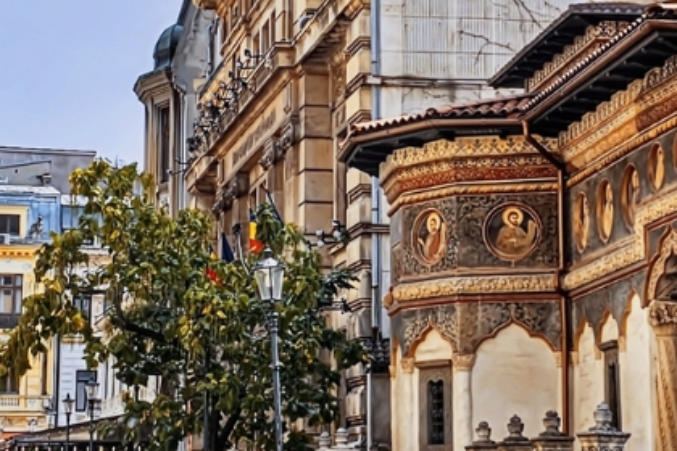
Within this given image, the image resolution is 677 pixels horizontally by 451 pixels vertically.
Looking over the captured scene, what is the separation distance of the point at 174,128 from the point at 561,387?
1597 inches

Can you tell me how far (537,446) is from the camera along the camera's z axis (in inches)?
908

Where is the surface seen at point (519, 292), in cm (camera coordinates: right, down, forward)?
(274, 101, 2994)

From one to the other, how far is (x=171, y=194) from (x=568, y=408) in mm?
39054

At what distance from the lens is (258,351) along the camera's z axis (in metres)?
32.6

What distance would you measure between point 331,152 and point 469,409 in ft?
45.2

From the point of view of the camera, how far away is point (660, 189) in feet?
80.9

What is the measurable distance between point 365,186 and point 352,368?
360 centimetres

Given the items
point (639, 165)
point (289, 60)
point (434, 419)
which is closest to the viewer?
point (639, 165)

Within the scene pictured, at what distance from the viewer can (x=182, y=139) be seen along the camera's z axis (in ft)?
223

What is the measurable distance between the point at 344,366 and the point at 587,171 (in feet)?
24.1

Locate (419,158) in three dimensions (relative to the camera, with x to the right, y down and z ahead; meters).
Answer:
(1.27, -1.05, 31.02)

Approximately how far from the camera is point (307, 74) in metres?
42.7

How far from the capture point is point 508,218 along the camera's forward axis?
30.1 m

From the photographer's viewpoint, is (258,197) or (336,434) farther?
(258,197)

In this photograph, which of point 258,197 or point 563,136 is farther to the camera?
point 258,197

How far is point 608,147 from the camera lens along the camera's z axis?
27.1 metres

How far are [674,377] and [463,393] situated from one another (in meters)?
5.46

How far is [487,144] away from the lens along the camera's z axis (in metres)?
30.2

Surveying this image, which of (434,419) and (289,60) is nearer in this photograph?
(434,419)

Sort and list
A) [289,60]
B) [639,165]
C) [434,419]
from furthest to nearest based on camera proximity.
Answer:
1. [289,60]
2. [434,419]
3. [639,165]

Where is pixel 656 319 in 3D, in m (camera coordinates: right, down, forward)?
(4.04, 1.20, 25.11)

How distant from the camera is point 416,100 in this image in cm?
3772
